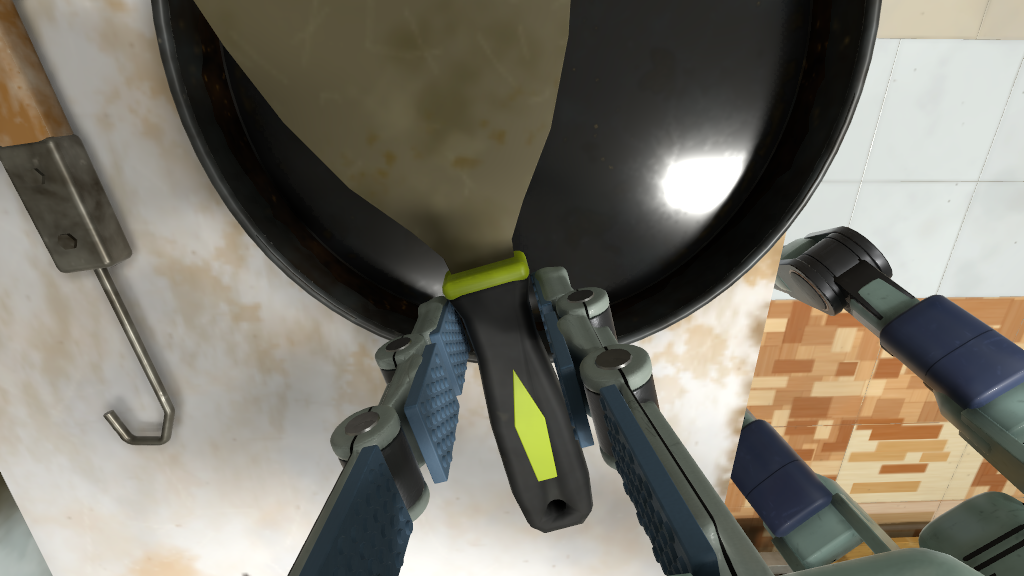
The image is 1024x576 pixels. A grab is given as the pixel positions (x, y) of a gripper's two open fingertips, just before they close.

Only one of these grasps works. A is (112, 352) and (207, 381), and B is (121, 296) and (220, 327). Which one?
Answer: A

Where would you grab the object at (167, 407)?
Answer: [[125, 354], [186, 366]]

